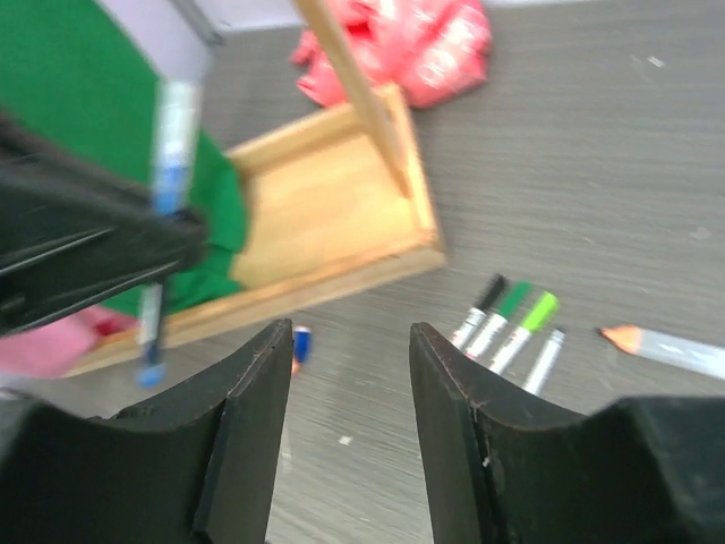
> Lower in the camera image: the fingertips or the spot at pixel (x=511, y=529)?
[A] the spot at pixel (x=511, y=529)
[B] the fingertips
A
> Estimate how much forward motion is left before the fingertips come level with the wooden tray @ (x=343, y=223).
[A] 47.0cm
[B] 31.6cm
B
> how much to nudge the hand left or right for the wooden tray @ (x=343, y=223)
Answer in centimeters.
1.3cm left
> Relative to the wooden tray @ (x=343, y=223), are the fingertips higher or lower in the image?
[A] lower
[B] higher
A
